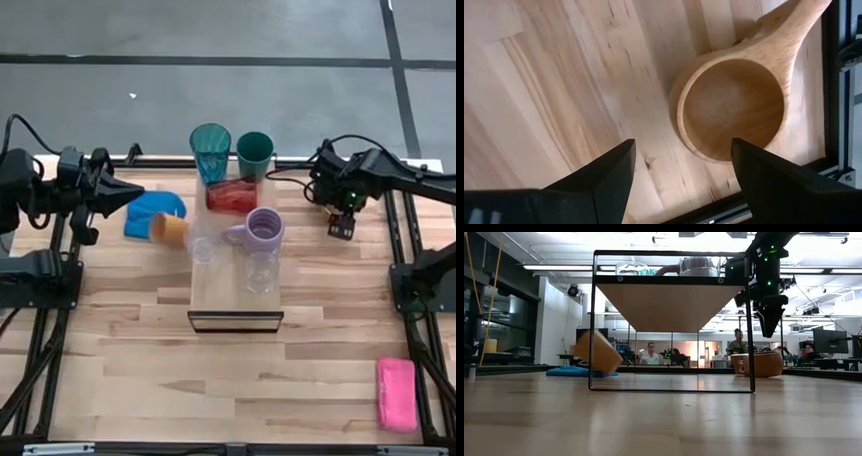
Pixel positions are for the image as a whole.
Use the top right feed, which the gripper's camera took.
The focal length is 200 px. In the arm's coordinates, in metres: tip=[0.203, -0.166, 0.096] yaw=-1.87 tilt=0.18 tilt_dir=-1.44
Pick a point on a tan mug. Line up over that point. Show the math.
Tan mug: at (731, 109)
Spot straight below the gripper: (668, 115)
Offset right in the picture ≈ 0.070 m
Offset up in the picture ≈ -0.007 m (measured parallel to the ground, though from here the point appears above the landing spot)
Picture right, in the arm's axes = (cos(yaw), sin(yaw)) = (cos(-1.87), sin(-1.87)) = (-0.295, -0.956)
Picture up, in the arm's axes = (-sin(yaw), cos(yaw)) = (0.956, -0.295)
Move = offset right × picture right + offset up × picture up = 0.070 × (-0.295, -0.956) + (-0.007) × (0.956, -0.295) = (-0.027, -0.065) m
Goal = tip + move = (0.203, -0.166) + (-0.027, -0.065) = (0.176, -0.231) m
Distance to move = √((-0.027)² + (-0.065)²) = 0.070 m
Lined up before the move (within 0.02 m)? 0.070 ≥ 0.02, so no
